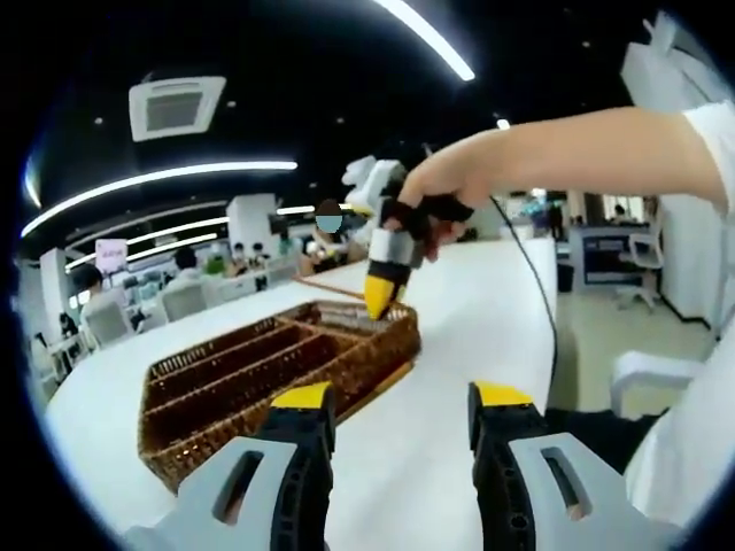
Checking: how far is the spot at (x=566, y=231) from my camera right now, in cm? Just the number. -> 282.5
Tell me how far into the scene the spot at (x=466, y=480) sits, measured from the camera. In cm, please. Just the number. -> 11.1
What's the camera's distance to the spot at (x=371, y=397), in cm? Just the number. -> 21.9
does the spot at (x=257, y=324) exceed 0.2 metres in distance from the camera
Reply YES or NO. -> YES
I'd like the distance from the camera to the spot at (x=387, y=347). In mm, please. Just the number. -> 258
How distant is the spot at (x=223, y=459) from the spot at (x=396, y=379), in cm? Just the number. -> 21.0
